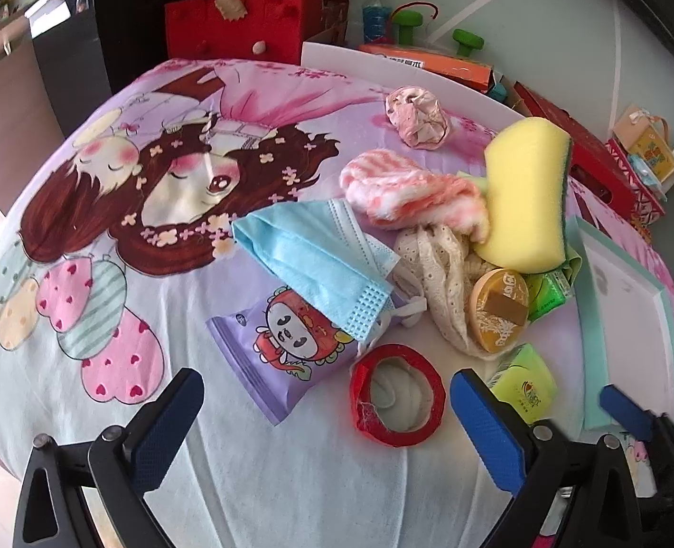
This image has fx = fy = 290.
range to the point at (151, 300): 0.16 m
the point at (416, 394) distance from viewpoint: 0.16 m
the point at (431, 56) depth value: 0.37 m
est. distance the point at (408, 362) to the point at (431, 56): 0.48 m
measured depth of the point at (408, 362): 0.15 m
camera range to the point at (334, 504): 0.12 m
